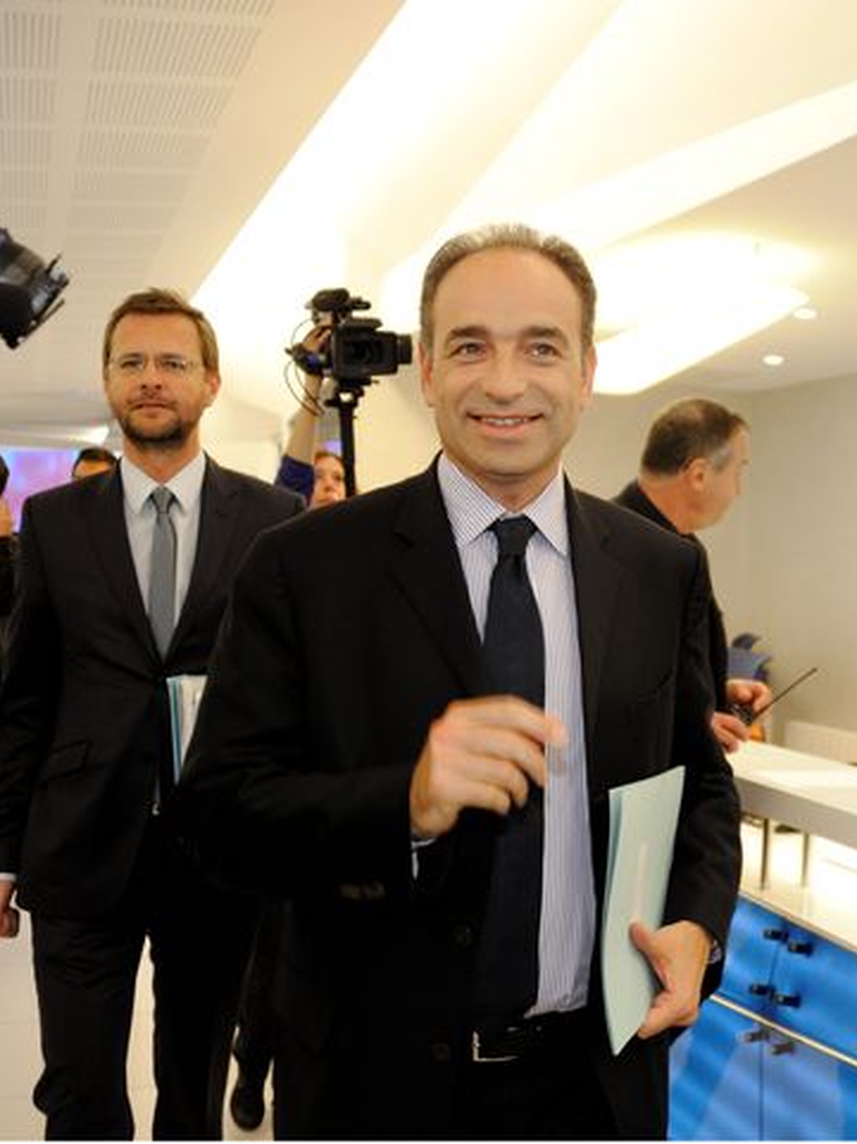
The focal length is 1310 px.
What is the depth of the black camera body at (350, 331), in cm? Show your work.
Endpoints: (306, 306), (413, 349)
Physical size ~ 24.9 cm
Apparent size = sqrt((413 - 306)**2 + (349 - 306)**2) = 115 px
Depth = focal length * physical size / apparent size = 1310 * 24.9 / 115 = 283.6 cm
